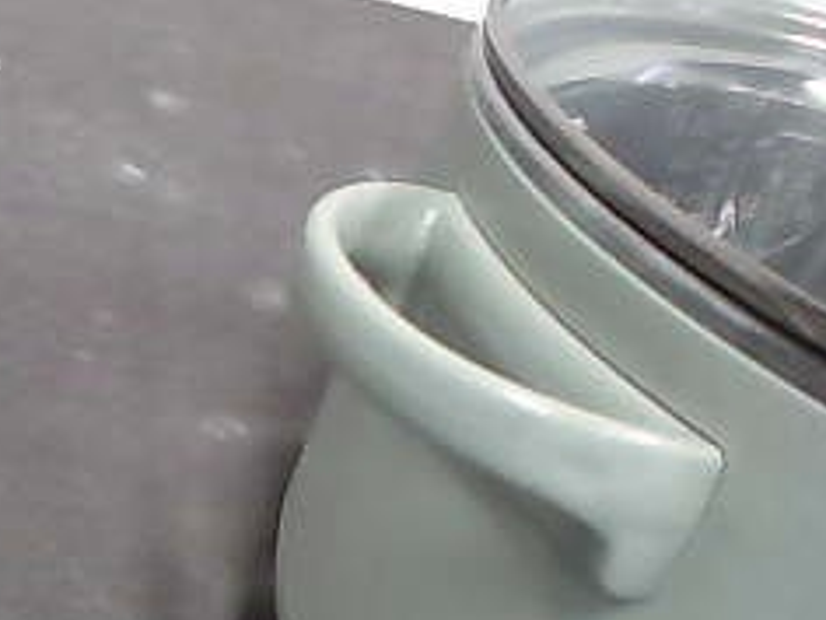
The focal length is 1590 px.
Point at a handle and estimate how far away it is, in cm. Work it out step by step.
Position in the image: (579, 439)
Endpoints: (317, 209), (678, 551)
Span in the image = √((678 − 317)² + (551 − 209)²) = 497 px
Real span ≈ 6.8 cm
Distance = focal length × real span / span in the image = 1590 × 6.8 / 497 = 21.8 cm
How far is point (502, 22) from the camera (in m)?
0.26
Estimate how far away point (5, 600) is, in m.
0.33
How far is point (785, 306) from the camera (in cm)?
19.8
